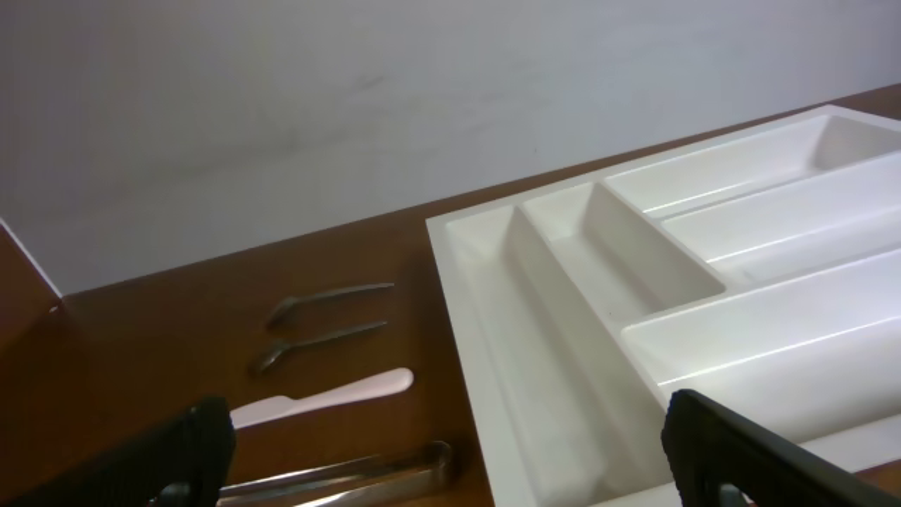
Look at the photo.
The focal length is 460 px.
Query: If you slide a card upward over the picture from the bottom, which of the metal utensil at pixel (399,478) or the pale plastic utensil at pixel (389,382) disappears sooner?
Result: the metal utensil
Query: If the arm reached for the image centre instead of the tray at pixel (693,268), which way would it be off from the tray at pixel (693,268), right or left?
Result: left
